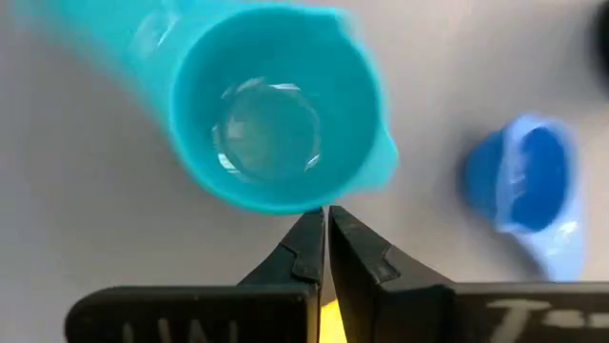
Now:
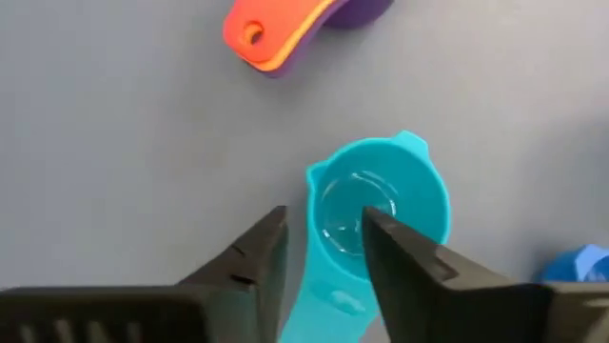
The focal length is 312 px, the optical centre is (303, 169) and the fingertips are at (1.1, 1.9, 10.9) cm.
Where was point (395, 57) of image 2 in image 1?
out of view
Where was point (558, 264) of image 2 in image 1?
[486, 144]
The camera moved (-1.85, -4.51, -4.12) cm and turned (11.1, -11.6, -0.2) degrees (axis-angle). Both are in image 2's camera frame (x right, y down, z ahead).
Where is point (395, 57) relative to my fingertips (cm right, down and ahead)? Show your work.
In image 1: out of view, so can't triangulate
Depth ~ 21.1 cm
Right of the camera = (x - centre x) * depth / focal length = (395 - 303) * 21.1 / 312 = 6.2 cm
Down from the camera = (y - centre y) * depth / focal length = (57 - 169) * 21.1 / 312 = -7.6 cm
From the fingertips = (right, down, depth) - fingertips = (6.2, -7.6, 21.1) - (1.1, 1.9, 10.9) = (5.1, -9.5, 10.2) cm
Between the fingers? no
